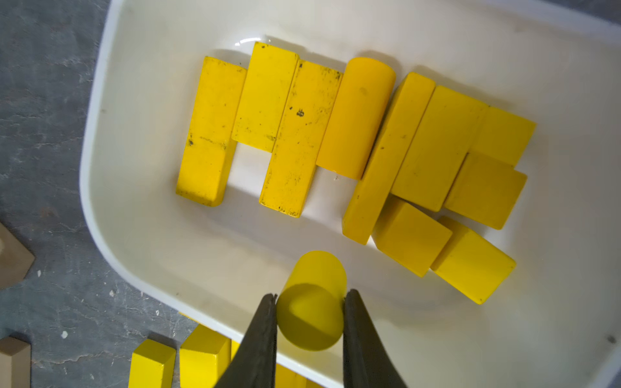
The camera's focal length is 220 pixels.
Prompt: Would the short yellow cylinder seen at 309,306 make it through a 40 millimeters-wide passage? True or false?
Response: True.

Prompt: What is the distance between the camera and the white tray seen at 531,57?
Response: 99 millimeters.

